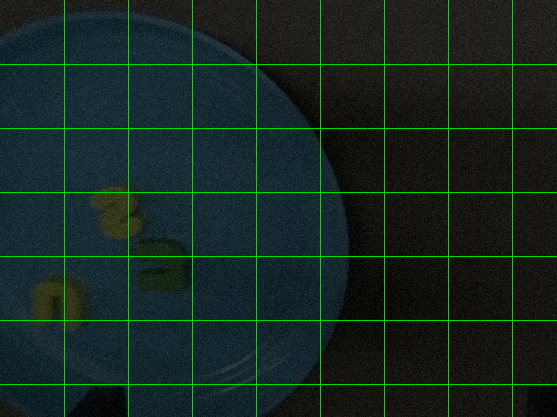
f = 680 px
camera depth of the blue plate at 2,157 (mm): 323
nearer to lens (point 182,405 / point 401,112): point 401,112
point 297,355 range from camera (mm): 306
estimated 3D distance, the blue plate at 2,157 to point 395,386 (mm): 209
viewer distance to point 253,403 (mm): 316
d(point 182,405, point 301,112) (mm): 148
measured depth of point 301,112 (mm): 295
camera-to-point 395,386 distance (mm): 323
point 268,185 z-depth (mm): 301
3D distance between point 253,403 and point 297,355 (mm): 31
